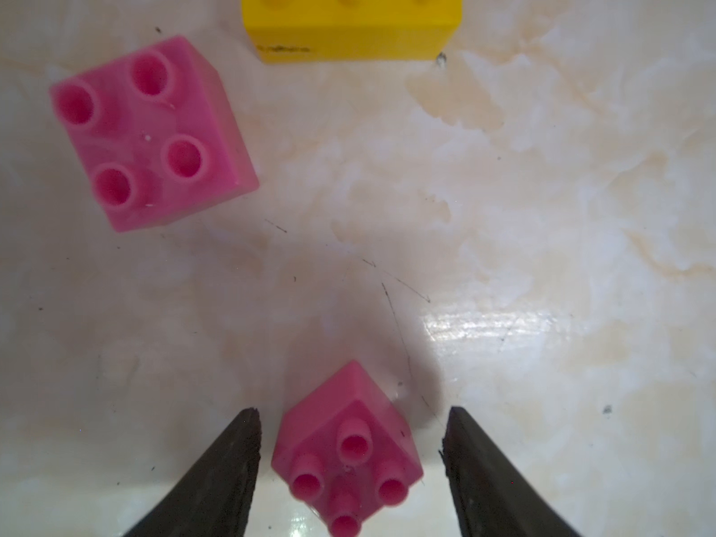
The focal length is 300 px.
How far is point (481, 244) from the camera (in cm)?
8.9
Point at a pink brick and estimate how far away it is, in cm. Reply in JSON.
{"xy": [144, 112], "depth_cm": 6.0}
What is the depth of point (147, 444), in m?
0.10
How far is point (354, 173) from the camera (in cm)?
8.4
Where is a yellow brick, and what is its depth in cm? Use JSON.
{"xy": [296, 30], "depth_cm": 6.5}
